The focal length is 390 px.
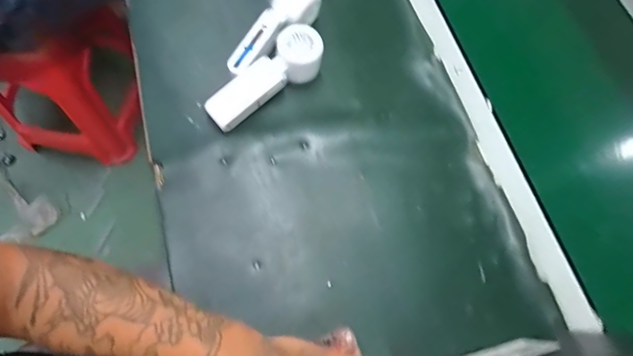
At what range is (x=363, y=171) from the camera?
48.9 centimetres

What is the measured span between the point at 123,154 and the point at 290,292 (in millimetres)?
978

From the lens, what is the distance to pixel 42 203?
112.4 cm

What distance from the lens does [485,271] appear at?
466mm

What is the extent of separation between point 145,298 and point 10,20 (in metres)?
0.677

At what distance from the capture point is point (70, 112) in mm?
1018

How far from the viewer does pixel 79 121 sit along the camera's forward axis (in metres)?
1.056

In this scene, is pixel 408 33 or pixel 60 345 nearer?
pixel 60 345

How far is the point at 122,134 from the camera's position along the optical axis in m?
1.152

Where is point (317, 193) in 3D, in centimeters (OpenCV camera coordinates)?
(0.1, 1.8, 47.4)

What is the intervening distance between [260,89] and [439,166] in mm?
243

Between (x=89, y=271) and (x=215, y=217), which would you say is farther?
(x=215, y=217)

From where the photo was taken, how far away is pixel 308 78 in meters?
0.508

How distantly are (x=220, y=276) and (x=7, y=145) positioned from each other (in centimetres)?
117.7

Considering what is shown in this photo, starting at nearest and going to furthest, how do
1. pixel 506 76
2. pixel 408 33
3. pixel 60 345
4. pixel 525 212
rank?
pixel 60 345 → pixel 525 212 → pixel 408 33 → pixel 506 76

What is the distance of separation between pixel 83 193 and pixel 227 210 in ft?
3.071

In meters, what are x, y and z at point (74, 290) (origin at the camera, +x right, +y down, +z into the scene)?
(-0.215, 0.099, 0.333)

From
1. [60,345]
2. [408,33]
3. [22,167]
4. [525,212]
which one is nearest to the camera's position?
[60,345]

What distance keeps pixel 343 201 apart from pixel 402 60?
218mm

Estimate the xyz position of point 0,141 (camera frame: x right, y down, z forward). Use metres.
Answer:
(-1.013, -0.118, 1.170)

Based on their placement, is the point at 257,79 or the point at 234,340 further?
the point at 257,79

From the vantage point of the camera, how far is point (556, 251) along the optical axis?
48.0 centimetres

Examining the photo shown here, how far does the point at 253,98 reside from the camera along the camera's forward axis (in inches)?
18.59
